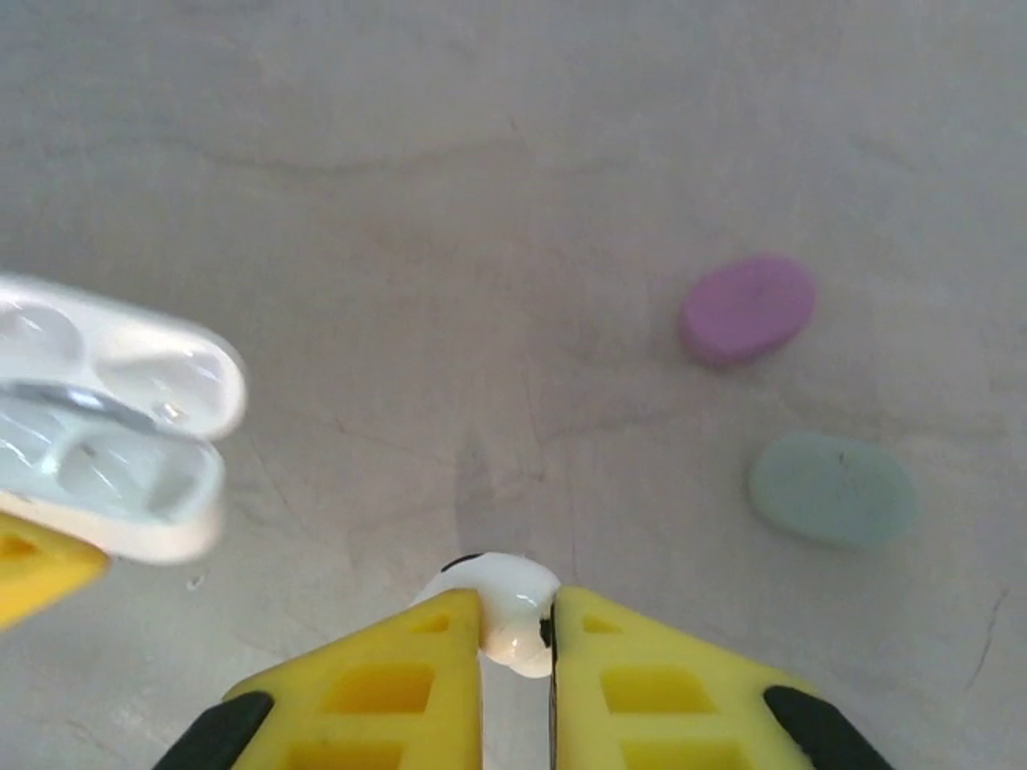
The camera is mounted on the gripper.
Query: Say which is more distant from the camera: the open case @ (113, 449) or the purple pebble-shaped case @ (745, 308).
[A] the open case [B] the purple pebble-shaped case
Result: B
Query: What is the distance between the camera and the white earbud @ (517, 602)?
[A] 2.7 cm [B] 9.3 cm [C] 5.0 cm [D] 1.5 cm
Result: B
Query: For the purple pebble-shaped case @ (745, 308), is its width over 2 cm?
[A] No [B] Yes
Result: B
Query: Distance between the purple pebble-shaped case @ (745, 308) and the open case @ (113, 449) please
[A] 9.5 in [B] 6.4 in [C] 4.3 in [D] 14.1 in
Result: A
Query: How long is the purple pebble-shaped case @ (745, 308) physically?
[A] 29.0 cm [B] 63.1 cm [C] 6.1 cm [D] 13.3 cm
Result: C
